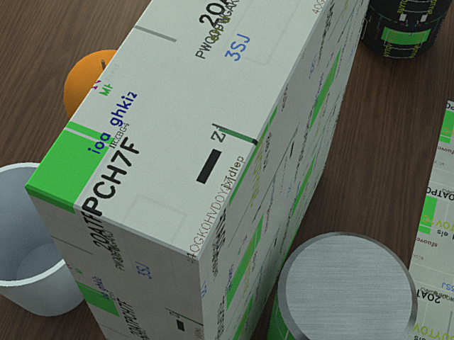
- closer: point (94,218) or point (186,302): point (94,218)
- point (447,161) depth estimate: 516mm
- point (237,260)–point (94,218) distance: 76mm
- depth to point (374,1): 525mm
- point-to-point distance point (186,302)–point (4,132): 362mm
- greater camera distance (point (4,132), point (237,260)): point (4,132)
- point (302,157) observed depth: 329mm
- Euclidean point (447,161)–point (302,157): 231mm
